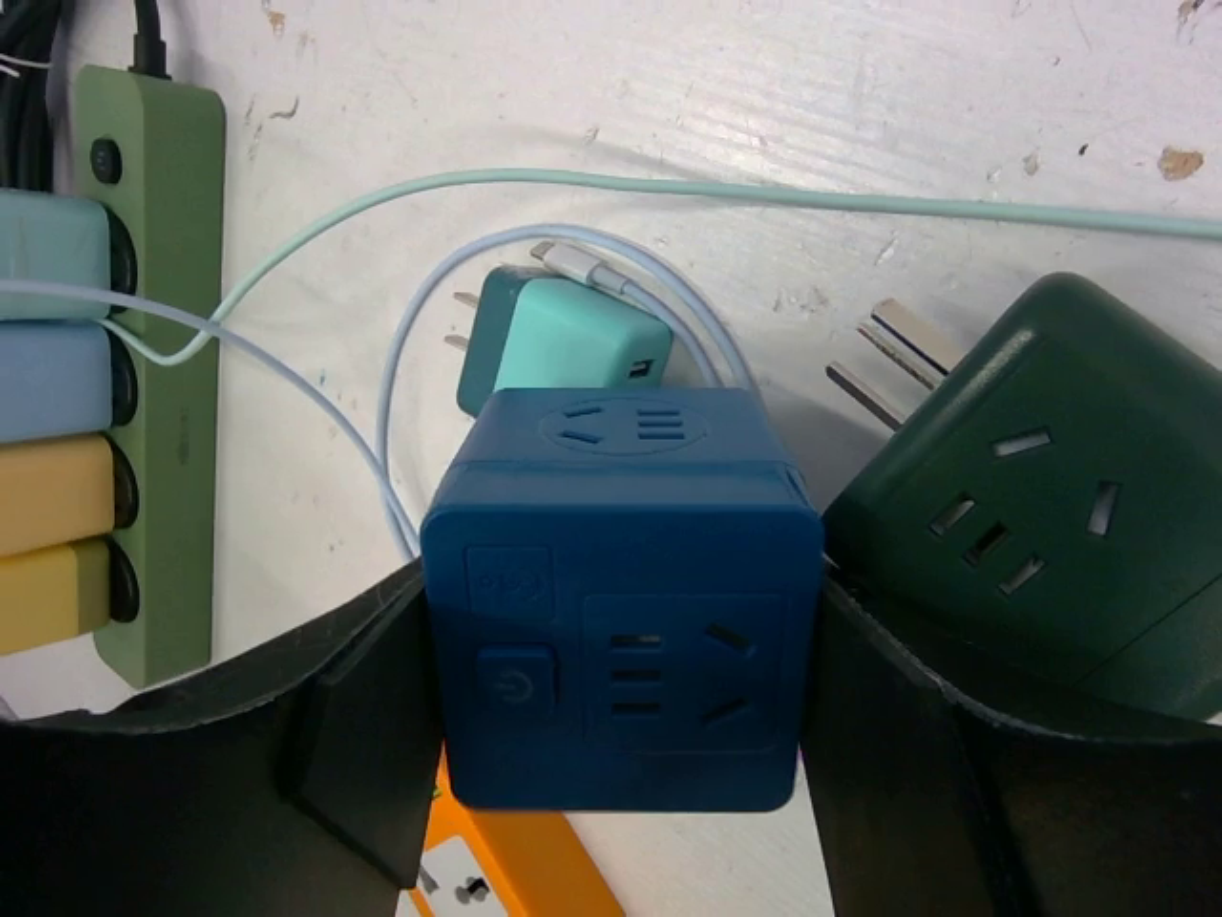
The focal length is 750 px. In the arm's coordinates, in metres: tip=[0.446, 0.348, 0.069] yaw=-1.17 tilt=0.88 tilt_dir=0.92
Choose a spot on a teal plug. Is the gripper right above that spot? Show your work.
Teal plug: pixel (548, 333)
Going straight down, the gripper lands at: (619, 560)
Error right in the picture: about -0.035 m
Error up in the picture: about 0.045 m
Picture right, in the arm's axes = (cos(yaw), sin(yaw)) = (cos(-1.17), sin(-1.17)) = (0.390, -0.921)
Picture up, in the arm's axes = (-sin(yaw), cos(yaw)) = (0.921, 0.390)
Move = error right * picture right + error up * picture up = -0.035 * (0.390, -0.921) + 0.045 * (0.921, 0.390) = (0.028, 0.050) m
Target = tip + move = (0.446, 0.348) + (0.028, 0.050) = (0.474, 0.398) m
Distance to move = sqrt(0.028^2 + 0.050^2) = 0.057 m
Lined up (within 0.02 m)? 0.057 >= 0.02, so no
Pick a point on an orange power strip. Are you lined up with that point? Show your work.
Orange power strip: pixel (520, 864)
Going straight down, the gripper lands at: (619, 560)
Error right in the picture: about -0.057 m
Error up in the picture: about -0.109 m
Picture right, in the arm's axes = (cos(yaw), sin(yaw)) = (cos(-1.17), sin(-1.17)) = (0.390, -0.921)
Picture up, in the arm's axes = (-sin(yaw), cos(yaw)) = (0.921, 0.390)
Move = error right * picture right + error up * picture up = -0.057 * (0.390, -0.921) + (-0.109) * (0.921, 0.390) = (-0.123, 0.010) m
Target = tip + move = (0.446, 0.348) + (-0.123, 0.010) = (0.323, 0.358) m
Distance to move = sqrt((-0.123)^2 + 0.010^2) = 0.123 m
Lined up (within 0.02 m)? 0.123 >= 0.02, so no
